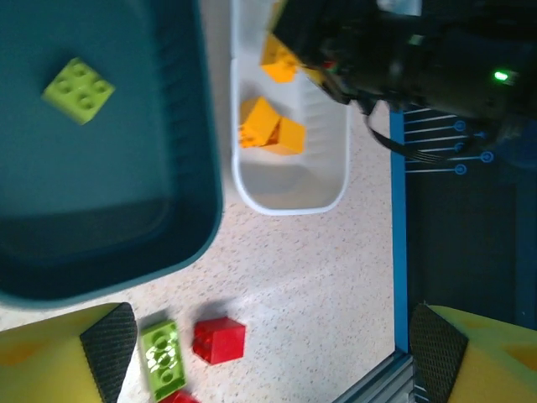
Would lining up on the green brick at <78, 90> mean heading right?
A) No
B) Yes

A) No

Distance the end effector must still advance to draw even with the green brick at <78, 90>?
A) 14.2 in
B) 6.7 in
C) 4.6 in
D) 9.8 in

B) 6.7 in

